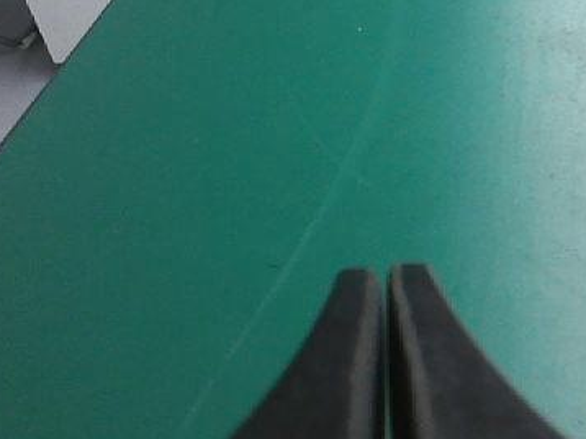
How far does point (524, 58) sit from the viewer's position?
0.426m

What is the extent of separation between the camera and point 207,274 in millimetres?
363

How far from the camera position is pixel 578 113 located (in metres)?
0.388

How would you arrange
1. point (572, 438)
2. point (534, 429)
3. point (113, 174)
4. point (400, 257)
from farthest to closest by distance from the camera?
1. point (113, 174)
2. point (400, 257)
3. point (572, 438)
4. point (534, 429)

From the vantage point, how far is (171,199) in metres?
0.399

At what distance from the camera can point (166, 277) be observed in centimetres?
36.6

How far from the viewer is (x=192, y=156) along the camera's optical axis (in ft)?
1.373

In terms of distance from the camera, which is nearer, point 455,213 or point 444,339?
point 444,339

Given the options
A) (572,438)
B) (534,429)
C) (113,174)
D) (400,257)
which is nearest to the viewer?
(534,429)

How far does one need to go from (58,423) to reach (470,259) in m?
0.171

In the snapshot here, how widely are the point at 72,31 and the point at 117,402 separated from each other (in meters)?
1.785

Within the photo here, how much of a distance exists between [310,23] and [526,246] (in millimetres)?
216

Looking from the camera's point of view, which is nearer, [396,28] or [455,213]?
[455,213]

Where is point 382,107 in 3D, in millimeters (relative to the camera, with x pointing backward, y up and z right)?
(-419, 58, 46)

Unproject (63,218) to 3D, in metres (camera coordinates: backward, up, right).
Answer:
(-0.404, 0.002, -0.109)

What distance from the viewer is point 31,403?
0.335 meters

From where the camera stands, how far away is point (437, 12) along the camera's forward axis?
471 millimetres

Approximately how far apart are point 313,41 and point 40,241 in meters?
0.187

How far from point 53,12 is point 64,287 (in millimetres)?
1713

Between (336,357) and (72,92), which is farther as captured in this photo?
(72,92)

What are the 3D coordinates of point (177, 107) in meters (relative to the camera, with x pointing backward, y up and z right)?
(-0.449, 0.062, -0.063)

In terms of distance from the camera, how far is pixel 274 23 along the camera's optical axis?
0.492 m

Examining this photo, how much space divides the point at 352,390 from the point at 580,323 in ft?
0.814
